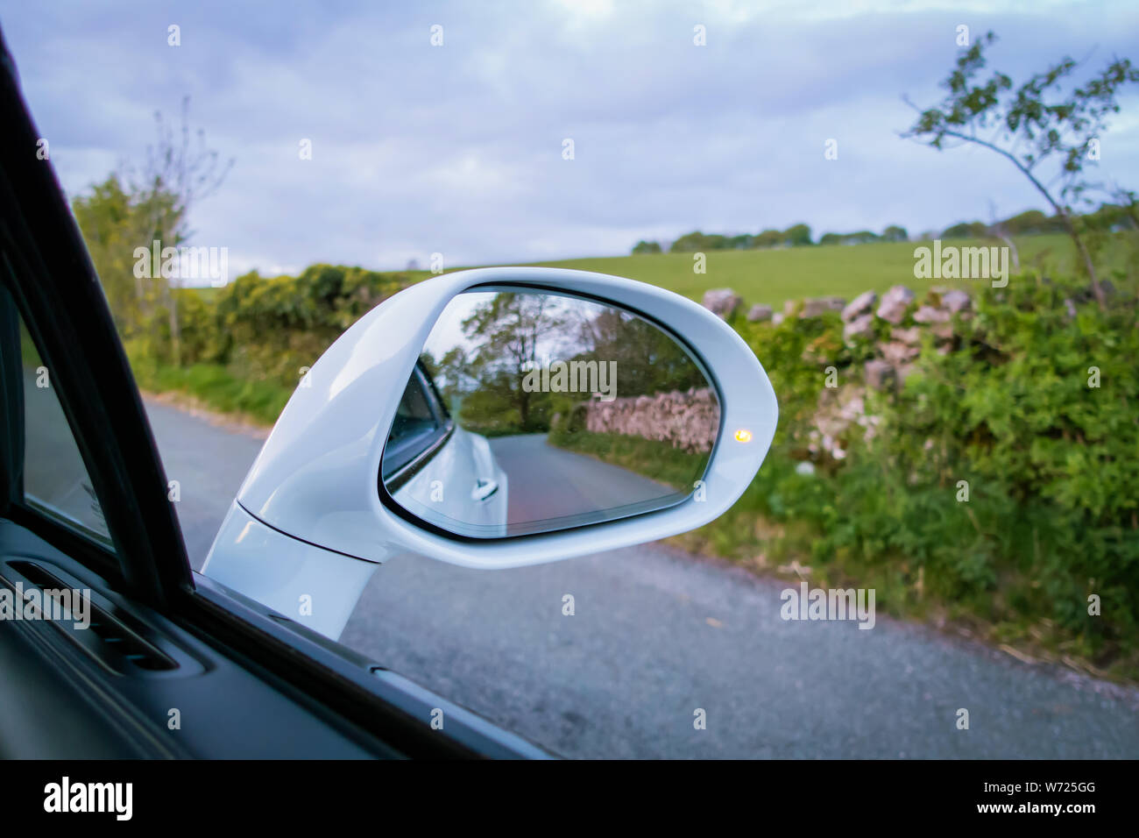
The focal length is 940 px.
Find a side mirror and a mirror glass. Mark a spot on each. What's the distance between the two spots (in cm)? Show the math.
Side mirror: pixel (494, 436), depth ~ 42.1 cm
Mirror glass: pixel (547, 417), depth ~ 42.5 cm
Offset in the image plane ~ 2.5 cm
Depth offset = 42.5 - 42.1 = 0.4 cm
Straight-line distance = sqrt(offset in the image plane**2 + depth offset**2) = sqrt(2.5**2 + 0.4**2) = 2.5 cm
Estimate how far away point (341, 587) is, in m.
0.42
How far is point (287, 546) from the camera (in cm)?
40.3
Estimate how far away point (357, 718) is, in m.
0.33
